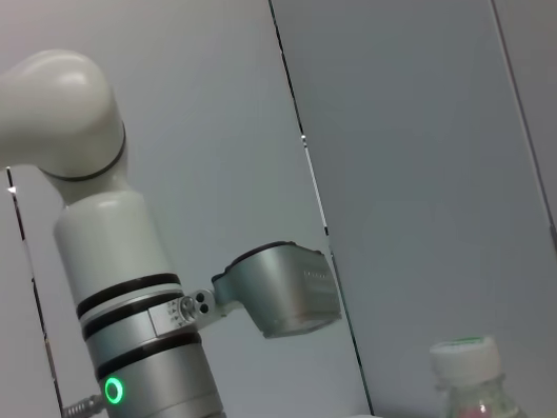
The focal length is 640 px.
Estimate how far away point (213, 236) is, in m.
0.879
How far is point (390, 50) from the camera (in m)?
0.738
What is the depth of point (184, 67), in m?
0.900
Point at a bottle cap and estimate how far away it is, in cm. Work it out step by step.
Location: (463, 362)
Edge pixels: (432, 368), (499, 355)
Span in the image = √((499 − 432)² + (368 − 355)²) = 68 px
Real span ≈ 3.2 cm
Depth = focal length × real span ÷ span in the image = 640 × 3.2 ÷ 68 = 30.1 cm
